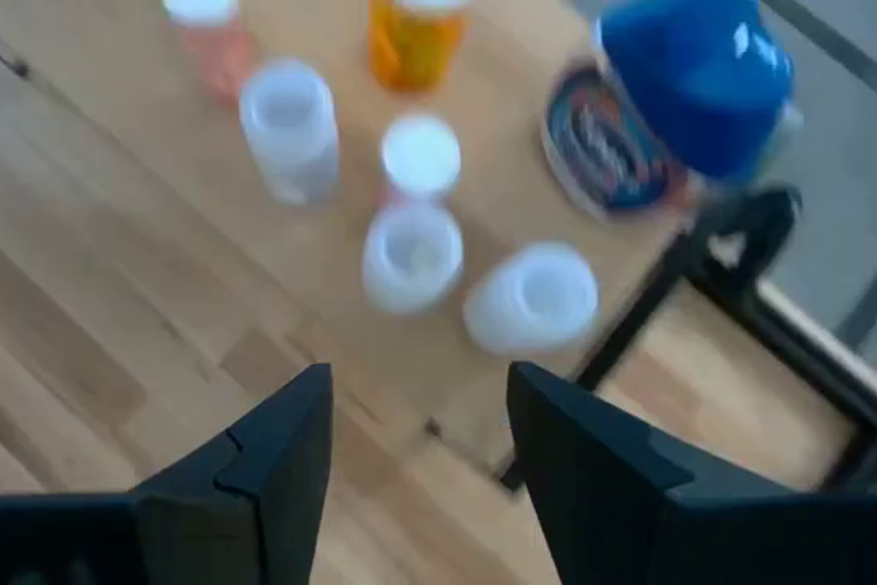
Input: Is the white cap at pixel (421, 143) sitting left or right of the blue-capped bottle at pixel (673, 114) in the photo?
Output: Left.
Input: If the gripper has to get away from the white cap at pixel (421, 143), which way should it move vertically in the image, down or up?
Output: Down.
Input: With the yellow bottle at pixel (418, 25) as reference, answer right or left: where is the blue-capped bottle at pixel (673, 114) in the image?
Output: Right.
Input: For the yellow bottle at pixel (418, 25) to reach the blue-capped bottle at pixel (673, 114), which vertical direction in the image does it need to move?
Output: Down.
